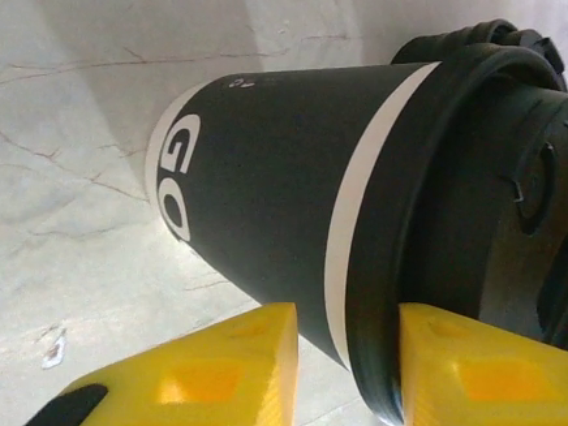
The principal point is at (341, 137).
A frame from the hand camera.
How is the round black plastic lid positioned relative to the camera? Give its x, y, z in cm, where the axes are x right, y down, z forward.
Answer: (2.4, 1.5, 10.1)
